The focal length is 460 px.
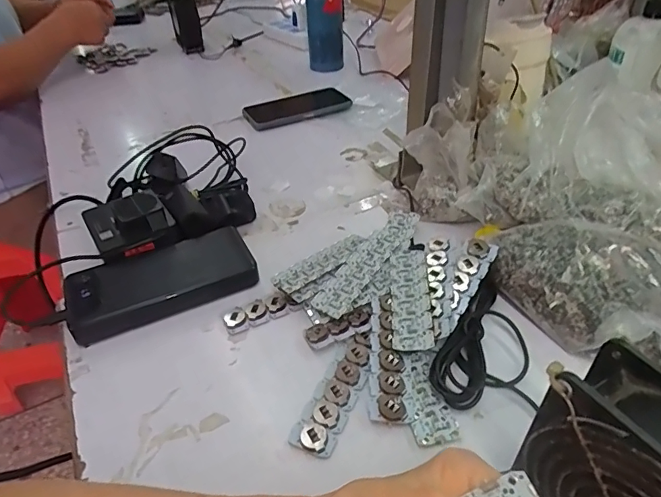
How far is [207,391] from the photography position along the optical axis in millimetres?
333

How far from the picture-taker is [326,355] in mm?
352

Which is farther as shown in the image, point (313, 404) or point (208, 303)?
point (208, 303)

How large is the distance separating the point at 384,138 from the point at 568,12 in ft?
1.483

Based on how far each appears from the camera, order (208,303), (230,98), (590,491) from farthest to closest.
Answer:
1. (230,98)
2. (208,303)
3. (590,491)

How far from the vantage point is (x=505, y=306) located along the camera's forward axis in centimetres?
38.5

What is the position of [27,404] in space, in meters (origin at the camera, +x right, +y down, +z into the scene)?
(-0.823, 0.424, 1.254)

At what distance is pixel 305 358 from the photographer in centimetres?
35.2

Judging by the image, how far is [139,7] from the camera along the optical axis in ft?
4.272

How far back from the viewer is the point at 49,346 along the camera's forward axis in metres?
1.184

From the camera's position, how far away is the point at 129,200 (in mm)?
459

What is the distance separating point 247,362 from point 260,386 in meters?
0.025

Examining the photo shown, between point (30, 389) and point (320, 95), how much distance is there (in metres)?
1.135

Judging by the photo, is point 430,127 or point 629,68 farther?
point 629,68

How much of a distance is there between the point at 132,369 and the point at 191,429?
7.5 cm

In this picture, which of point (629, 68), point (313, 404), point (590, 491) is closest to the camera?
point (590, 491)

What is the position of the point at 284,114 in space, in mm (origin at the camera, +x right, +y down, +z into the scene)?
(-70, -205, 706)

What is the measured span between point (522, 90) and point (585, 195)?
0.149 m

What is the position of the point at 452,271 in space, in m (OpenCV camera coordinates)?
(0.102, 0.019, 0.385)

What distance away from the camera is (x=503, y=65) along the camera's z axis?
0.456 m

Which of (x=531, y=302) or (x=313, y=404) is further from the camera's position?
(x=531, y=302)

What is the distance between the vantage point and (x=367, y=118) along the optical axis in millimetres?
684

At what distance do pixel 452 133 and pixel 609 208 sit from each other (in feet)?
0.499
